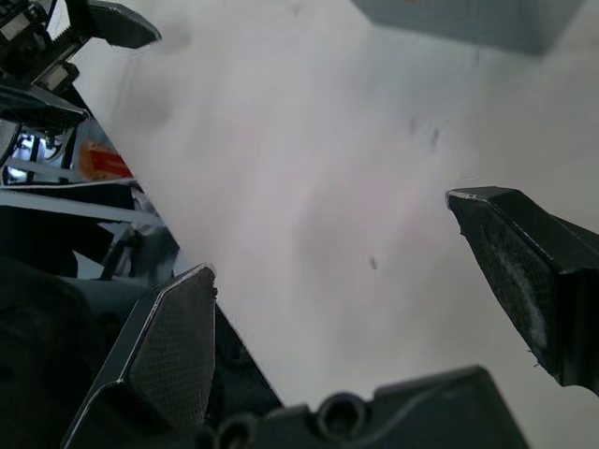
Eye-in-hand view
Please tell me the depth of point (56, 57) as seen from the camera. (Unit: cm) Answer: Approximately 21.5 cm
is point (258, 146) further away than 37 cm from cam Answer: No
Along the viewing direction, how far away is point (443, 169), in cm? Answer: Approximately 13.4 cm
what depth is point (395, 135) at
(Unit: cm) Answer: Approximately 14.9 cm
